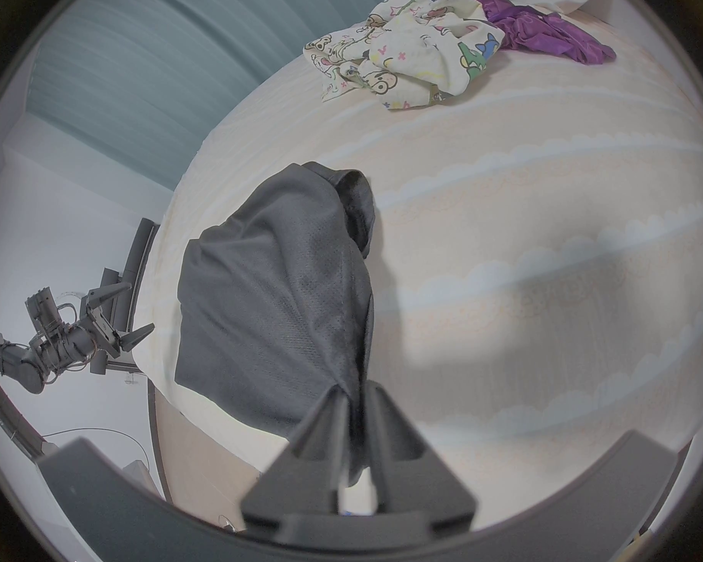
depth reading for the point at (527, 296)	3.3in
the point at (443, 448) distance from lens	3.2in
the point at (520, 227) or the point at (270, 278) farther away	The point at (270, 278)
